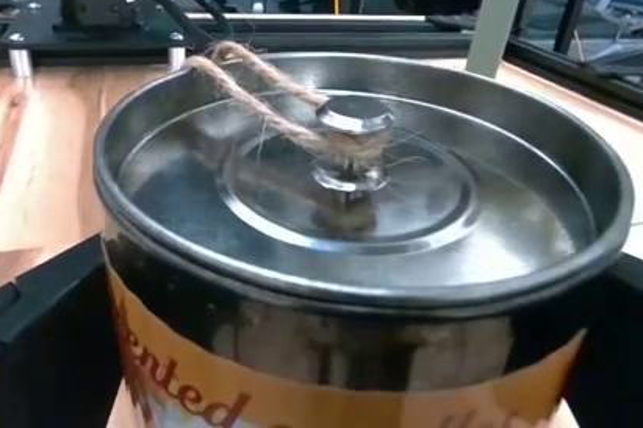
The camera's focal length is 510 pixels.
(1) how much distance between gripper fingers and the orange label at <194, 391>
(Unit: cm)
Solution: approx 5.2 centimeters
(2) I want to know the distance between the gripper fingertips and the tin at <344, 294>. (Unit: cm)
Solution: roughly 5.8 centimeters
